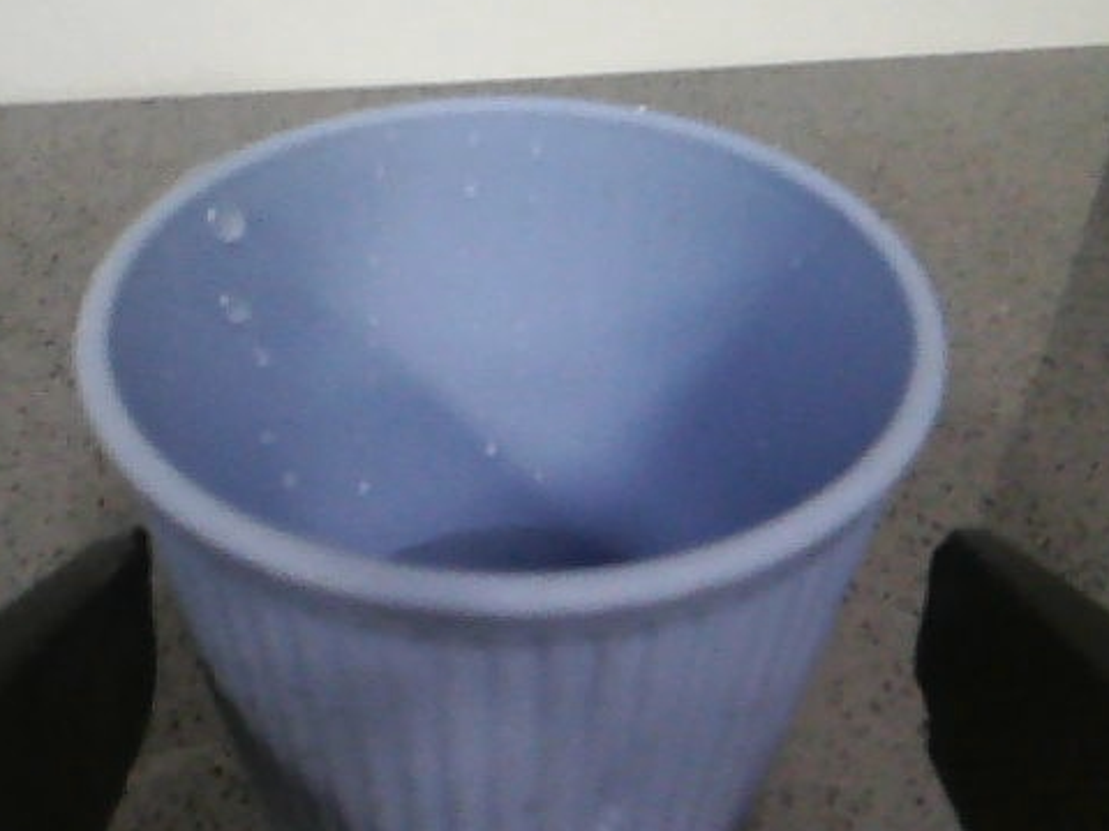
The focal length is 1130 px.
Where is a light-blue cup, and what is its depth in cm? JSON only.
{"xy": [518, 412], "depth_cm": 15.7}
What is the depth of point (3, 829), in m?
0.093
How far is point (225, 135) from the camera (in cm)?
36.6
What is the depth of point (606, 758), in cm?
9.6
